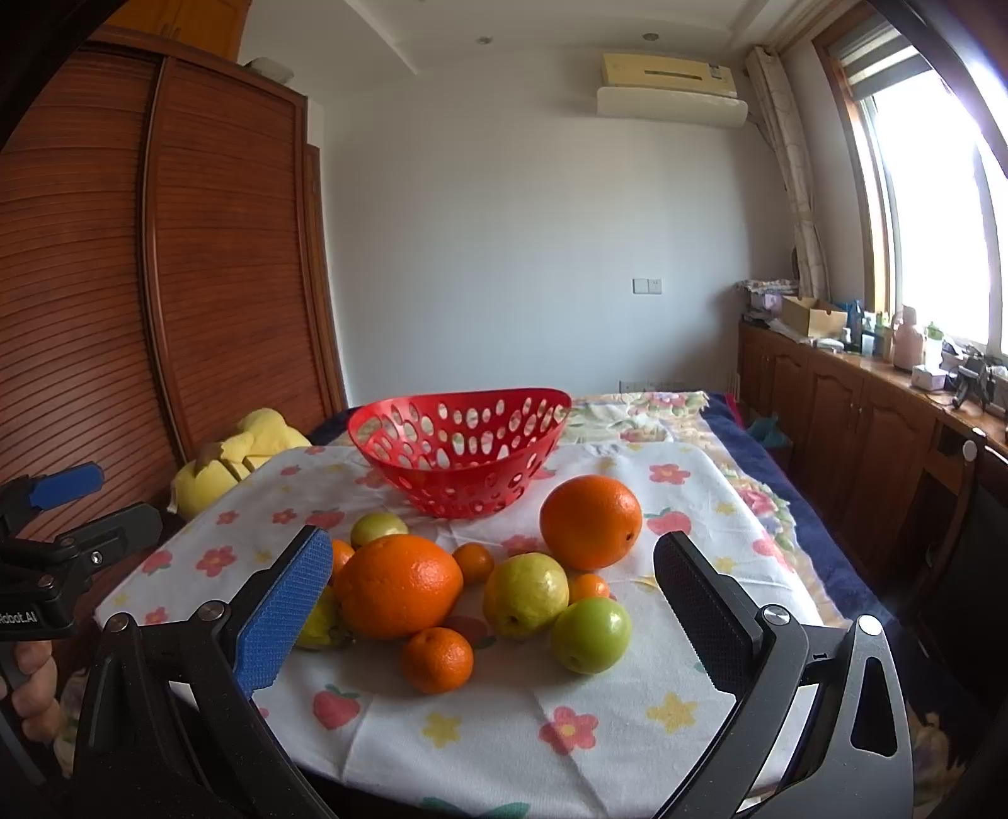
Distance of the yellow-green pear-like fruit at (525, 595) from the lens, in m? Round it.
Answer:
From the lens, the yellow-green pear-like fruit at (525, 595) is about 0.23 m away.
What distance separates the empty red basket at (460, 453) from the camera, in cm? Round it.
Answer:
Measured from the camera, the empty red basket at (460, 453) is 52 cm away.
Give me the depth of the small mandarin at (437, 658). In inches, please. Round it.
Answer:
The small mandarin at (437, 658) lies at roughly 8 in from the camera.
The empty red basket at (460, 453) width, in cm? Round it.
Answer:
The empty red basket at (460, 453) has a width of 17 cm.
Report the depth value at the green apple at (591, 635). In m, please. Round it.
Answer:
Looking through the camera, the green apple at (591, 635) is about 0.20 m away.
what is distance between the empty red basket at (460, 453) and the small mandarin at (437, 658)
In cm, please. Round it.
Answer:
As the crow flies, the empty red basket at (460, 453) to the small mandarin at (437, 658) is 34 cm.
